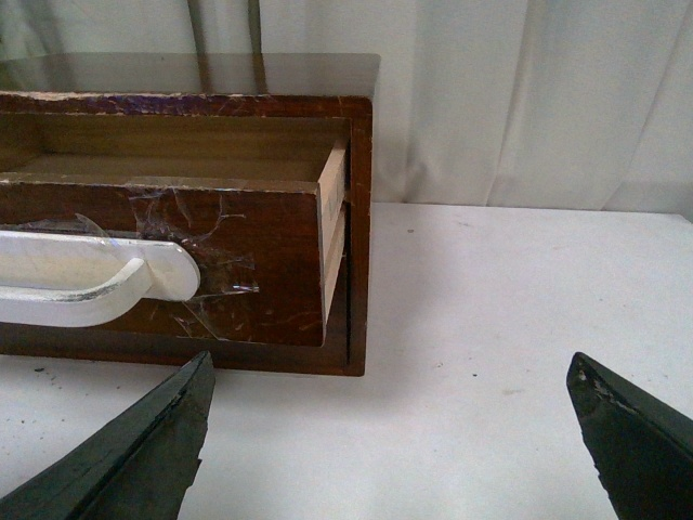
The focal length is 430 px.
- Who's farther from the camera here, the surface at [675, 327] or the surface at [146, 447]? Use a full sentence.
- Between the surface at [675, 327] and the surface at [146, 447], the object deeper in the scene is the surface at [675, 327].
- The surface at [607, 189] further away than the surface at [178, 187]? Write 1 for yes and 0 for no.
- 1
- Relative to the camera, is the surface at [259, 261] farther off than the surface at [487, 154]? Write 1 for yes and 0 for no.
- 0
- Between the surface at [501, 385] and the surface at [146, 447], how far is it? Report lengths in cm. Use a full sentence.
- A straight line from the surface at [146, 447] to the surface at [501, 385] would be 32.0 centimetres long.
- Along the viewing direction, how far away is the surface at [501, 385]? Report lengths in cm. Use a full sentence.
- Relative to the camera, the surface at [501, 385] sits at a depth of 34.4 centimetres.
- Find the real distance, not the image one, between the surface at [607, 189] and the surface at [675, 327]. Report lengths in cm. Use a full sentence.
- The straight-line distance between the surface at [607, 189] and the surface at [675, 327] is 24.8 centimetres.
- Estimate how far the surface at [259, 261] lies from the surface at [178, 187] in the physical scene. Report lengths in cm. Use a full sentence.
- The distance separating the surface at [178, 187] and the surface at [259, 261] is roughly 4.4 centimetres.
